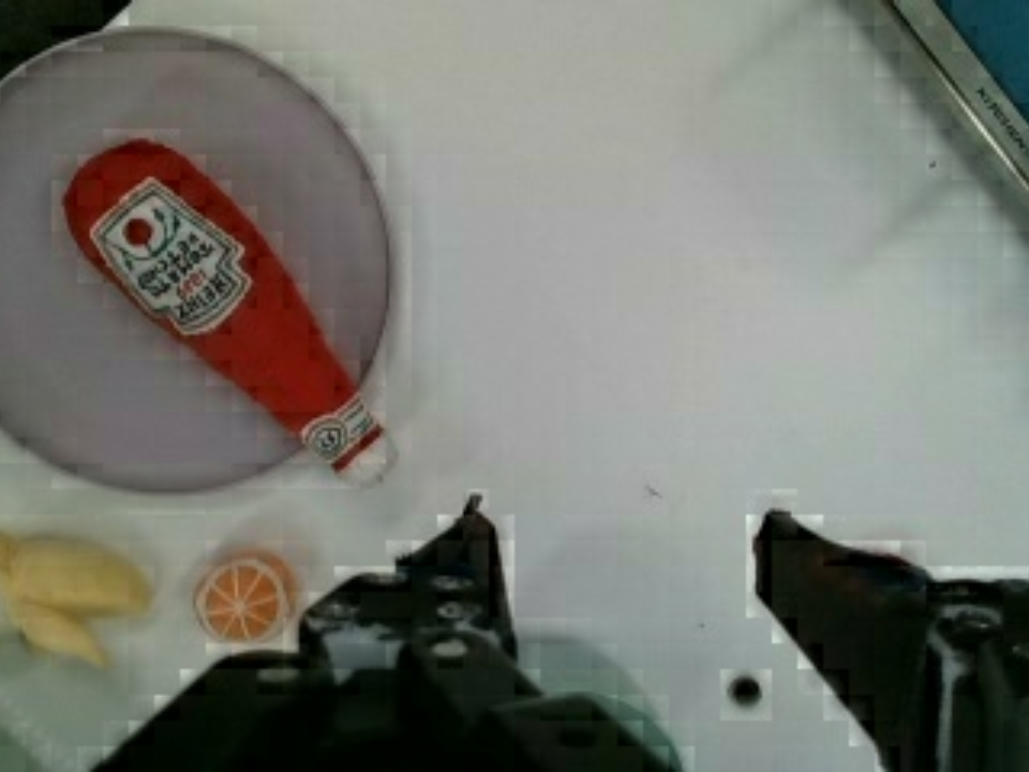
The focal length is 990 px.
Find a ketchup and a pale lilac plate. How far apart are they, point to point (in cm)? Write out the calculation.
Ketchup: pixel (210, 316), depth ≈ 48.2 cm
Pale lilac plate: pixel (14, 352), depth ≈ 51.5 cm
Gap in the image plane ≈ 11.0 cm
Depth gap = 51.5 − 48.2 = 3.3 cm
Total distance = √(gap in the image plane² + depth gap²) = √(11.0² + 3.3²) = 11.5 cm
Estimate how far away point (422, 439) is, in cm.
52.5
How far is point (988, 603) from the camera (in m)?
0.13
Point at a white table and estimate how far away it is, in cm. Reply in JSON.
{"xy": [709, 242], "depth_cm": 52.8}
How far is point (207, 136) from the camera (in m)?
0.51
